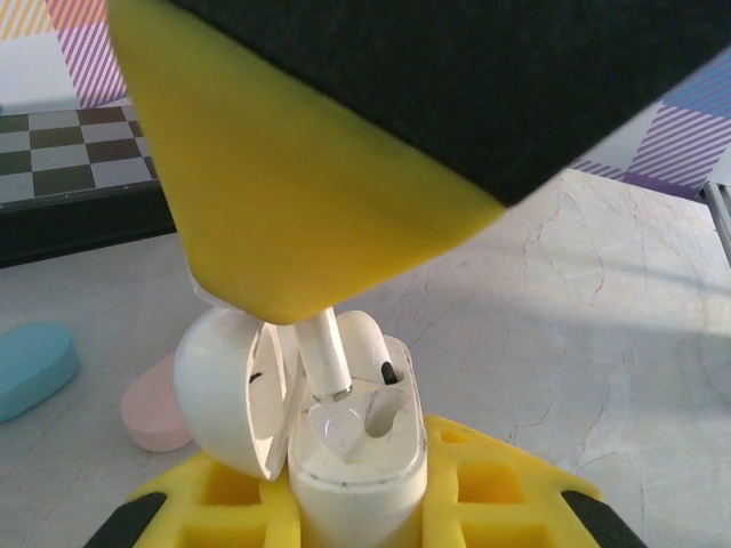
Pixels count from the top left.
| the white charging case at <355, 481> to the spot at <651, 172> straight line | 0.665m. |
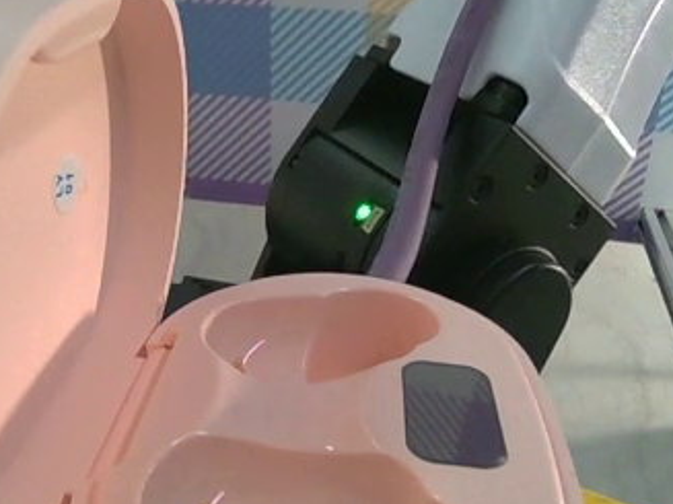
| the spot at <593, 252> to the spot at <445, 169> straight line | 0.051m. |
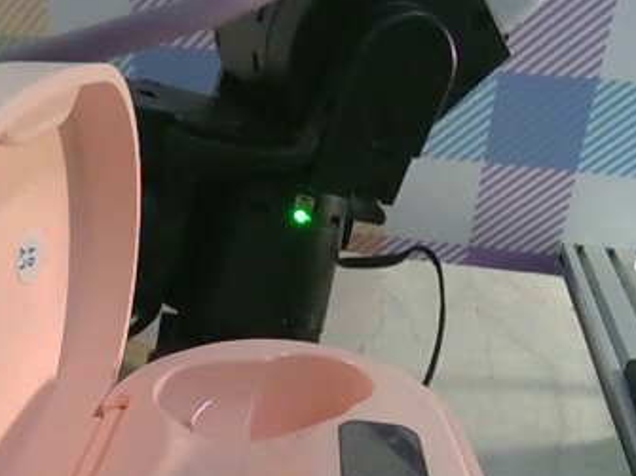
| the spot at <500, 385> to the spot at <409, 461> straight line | 0.468m. |
